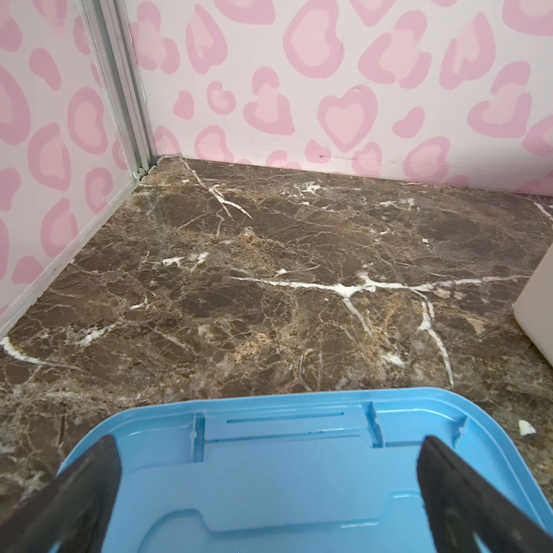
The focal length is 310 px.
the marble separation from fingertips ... 18.9 centimeters
